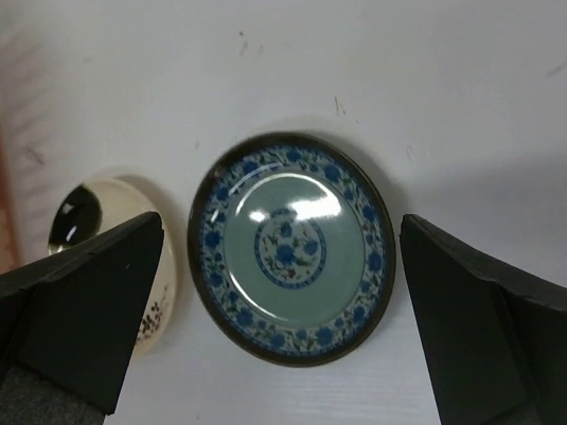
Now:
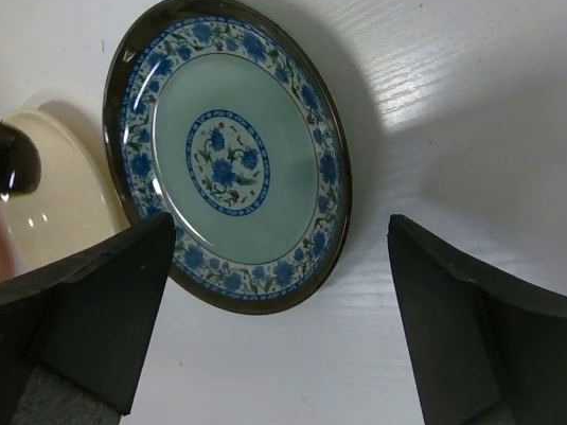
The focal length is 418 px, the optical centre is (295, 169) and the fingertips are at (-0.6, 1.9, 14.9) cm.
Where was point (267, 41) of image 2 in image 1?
[345, 172]
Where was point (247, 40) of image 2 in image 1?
[328, 168]
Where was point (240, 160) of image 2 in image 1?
[302, 247]
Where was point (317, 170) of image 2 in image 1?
[364, 262]
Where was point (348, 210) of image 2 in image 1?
[388, 293]
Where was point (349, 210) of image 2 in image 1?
[389, 293]
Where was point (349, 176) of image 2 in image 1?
[393, 269]
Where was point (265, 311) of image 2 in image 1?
[306, 364]
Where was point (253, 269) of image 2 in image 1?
[297, 332]
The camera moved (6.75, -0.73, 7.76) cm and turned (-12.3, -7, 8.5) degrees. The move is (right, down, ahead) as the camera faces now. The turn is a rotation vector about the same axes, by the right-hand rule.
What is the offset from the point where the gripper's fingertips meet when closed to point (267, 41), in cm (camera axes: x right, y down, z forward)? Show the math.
Same point in image 1: (345, 172)
Lens distortion: small
With the camera's turn undone = (345, 172) rotated by (12.3, 7, -8.5) degrees = (393, 68)
Shift in x = 393 - 267 = 126 px
Pixels from centre = 393 - 295 = 98 px
Depth = (focal length · move right - pixels from centre · move ahead) / shift = (418 · 6.75 - 98 · 7.76) / 126 = (2821.5 - 760.48) / 126 = 2061.02 / 126 = 16.4 cm
Right of the camera = (x - centre x) · depth / focal length = (267 - 295) · 16.4 / 418 = -1.1 cm
Down from the camera = (y - centre y) · depth / focal length = (41 - 169) · 16.4 / 418 = -5.0 cm
From the fingertips = (right, down, depth) - fingertips = (-1.1, -5.0, 16.4) - (-0.6, 1.9, 14.9) = (-0.5, -6.9, 1.5) cm
Is that point where the fingertips would close? no
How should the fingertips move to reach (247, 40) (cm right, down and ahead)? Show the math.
Same point in image 1: (328, 168)
Lens distortion: small
With the camera's turn undone = (328, 168) rotated by (12.3, 7, -8.5) degrees = (374, 67)
Shift in x = 374 - 247 = 127 px
Pixels from centre = 374 - 295 = 79 px
Depth = (focal length · move right - pixels from centre · move ahead) / shift = (418 · 6.75 - 79 · 7.76) / 127 = (2821.5 - 613.04) / 127 = 2208.46 / 127 = 17.4 cm
Right of the camera = (x - centre x) · depth / focal length = (247 - 295) · 17.4 / 418 = -2.0 cm
Down from the camera = (y - centre y) · depth / focal length = (40 - 169) · 17.4 / 418 = -5.4 cm
From the fingertips = (right, down, depth) - fingertips = (-2.0, -5.4, 17.4) - (-0.6, 1.9, 14.9) = (-1.4, -7.3, 2.5) cm
Is that point where the fingertips would close? no
